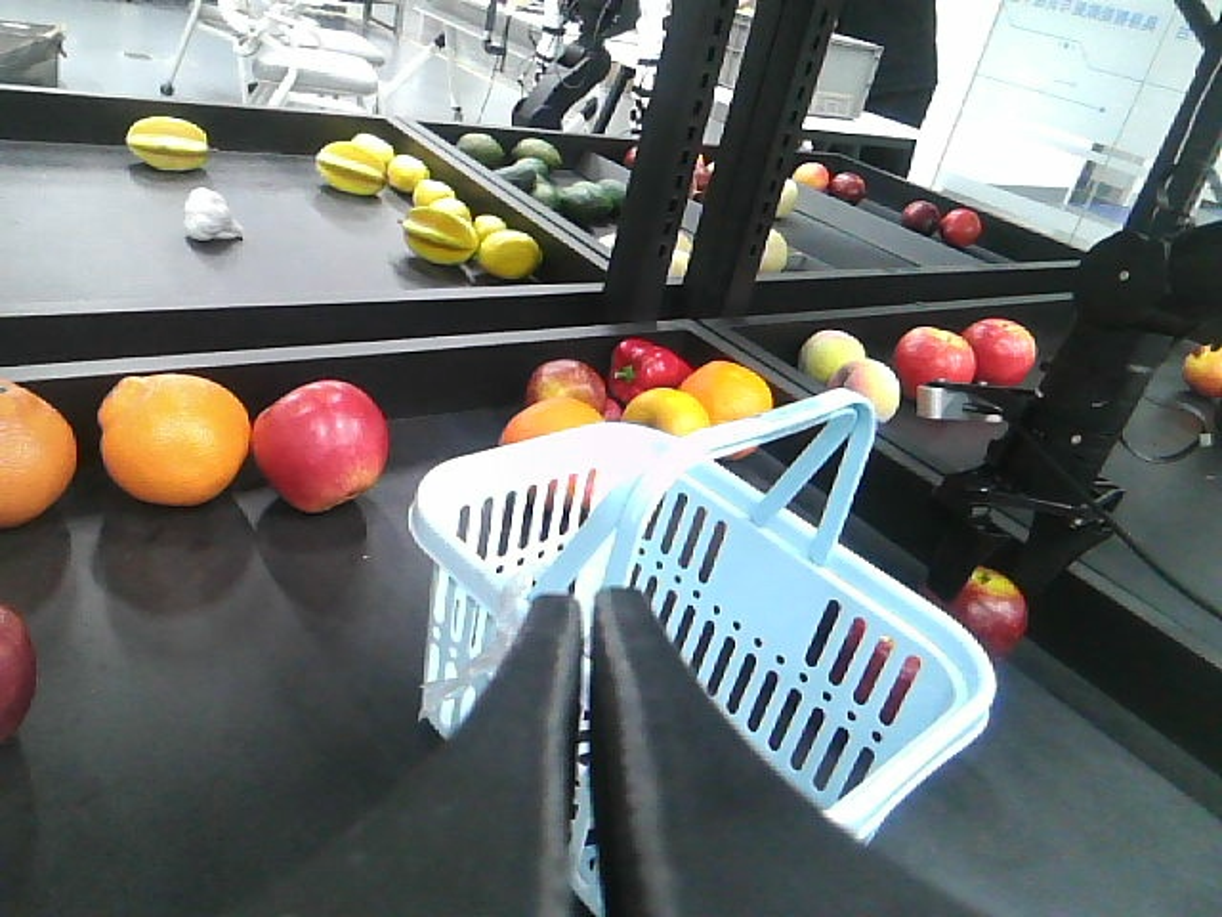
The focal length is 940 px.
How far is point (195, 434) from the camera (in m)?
0.647
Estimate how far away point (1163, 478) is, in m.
1.102
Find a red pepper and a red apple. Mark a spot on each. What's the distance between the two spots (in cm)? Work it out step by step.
Red pepper: at (642, 363), depth ≈ 94.3 cm
Red apple: at (319, 444), depth ≈ 66.5 cm
Offset across the image ≈ 25.6 cm
Depth offset = 94.3 − 66.5 = 27.8 cm
Straight-line distance = √(offset across the image² + depth offset²) = √(25.6² + 27.8²) = 37.8 cm
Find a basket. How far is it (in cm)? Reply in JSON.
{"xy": [854, 686], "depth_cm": 51.8}
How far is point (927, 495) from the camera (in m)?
0.821
